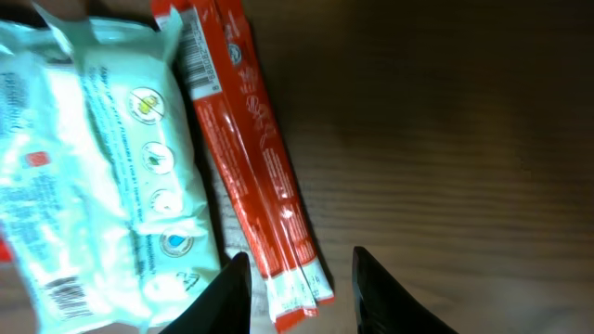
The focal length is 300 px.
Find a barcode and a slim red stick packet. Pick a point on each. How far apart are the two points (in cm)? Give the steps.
Barcode: at (65, 290), depth ≈ 11.6 cm
Slim red stick packet: at (219, 68), depth ≈ 11.4 cm
Difference across the image ≈ 10.5 cm
Depth difference = 11.6 − 11.4 = 0.2 cm
Distance = √(difference across the image² + depth difference²) = √(10.5² + 0.2²) = 10.5 cm
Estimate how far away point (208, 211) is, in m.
0.129
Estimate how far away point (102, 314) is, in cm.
12.4
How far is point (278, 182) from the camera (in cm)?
12.9
